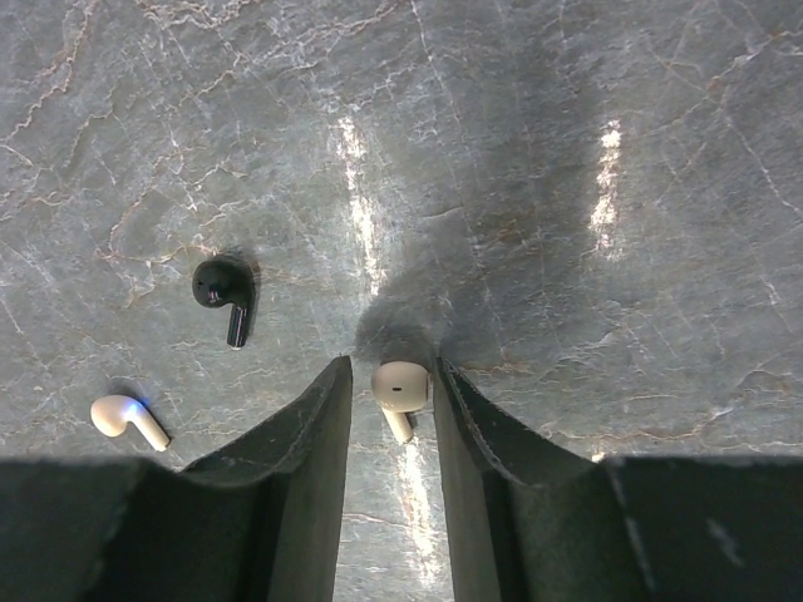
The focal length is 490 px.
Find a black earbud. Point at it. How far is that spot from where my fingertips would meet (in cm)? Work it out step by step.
Where the fingertips would meet: at (392, 370), depth ≈ 14.9 cm
Black earbud: at (221, 281), depth ≈ 14.7 cm
Forward = object depth - fingertip depth = 14.7 - 14.9 = -0.2 cm
Right of the fingertips ≈ -5.1 cm
Down from the fingertips ≈ -2.7 cm
Total distance = sqrt(forward^2 + right^2 + down^2) = sqrt((-0.2)^2 + (-5.1)^2 + (-2.7)^2) = 5.8 cm
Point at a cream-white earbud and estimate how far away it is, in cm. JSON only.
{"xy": [113, 410], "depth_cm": 18.6}
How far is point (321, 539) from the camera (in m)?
0.089
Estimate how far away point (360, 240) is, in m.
0.141
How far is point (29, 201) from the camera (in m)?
0.165
